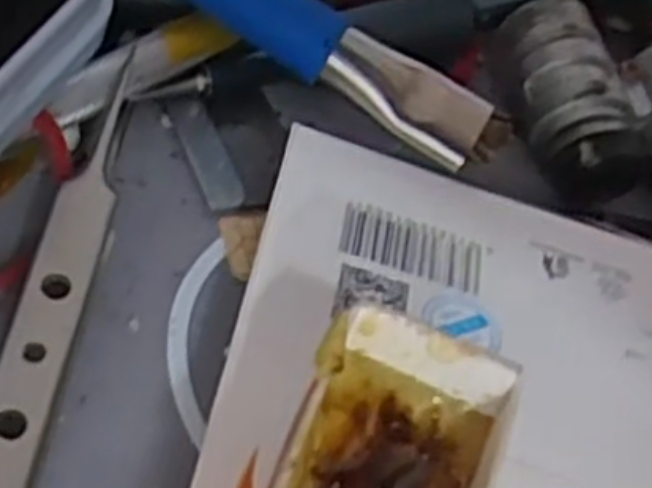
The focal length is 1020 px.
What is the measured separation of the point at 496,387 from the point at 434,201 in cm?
4.8

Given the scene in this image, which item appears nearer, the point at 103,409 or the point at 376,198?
the point at 103,409

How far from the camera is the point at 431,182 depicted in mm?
166

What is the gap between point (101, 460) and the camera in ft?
0.43

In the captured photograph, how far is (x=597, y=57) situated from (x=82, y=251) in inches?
3.88

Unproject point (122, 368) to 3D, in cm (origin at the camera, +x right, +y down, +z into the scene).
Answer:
(-2.9, 1.8, 14.0)

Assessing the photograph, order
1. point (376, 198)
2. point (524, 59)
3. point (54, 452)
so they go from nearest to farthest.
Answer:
point (54, 452) < point (376, 198) < point (524, 59)

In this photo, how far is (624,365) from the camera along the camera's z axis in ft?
0.51

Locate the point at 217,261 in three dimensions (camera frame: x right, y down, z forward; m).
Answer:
(-0.017, 0.003, 0.157)

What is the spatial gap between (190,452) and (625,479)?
0.187 feet

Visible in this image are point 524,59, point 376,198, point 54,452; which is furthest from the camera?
point 524,59

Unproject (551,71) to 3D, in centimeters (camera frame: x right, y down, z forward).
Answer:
(3.8, -3.0, 18.4)

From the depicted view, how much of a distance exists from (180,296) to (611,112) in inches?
3.15

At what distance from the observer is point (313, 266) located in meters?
0.15

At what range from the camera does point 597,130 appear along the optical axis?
17.8 cm

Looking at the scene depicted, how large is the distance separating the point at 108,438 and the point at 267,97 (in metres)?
0.07

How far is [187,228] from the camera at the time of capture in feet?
0.52

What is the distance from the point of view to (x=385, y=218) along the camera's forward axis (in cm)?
15.8

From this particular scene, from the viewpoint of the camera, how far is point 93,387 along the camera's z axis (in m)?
0.14

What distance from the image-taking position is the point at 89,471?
0.425ft

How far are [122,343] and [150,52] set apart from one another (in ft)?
0.17

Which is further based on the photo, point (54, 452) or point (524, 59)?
point (524, 59)
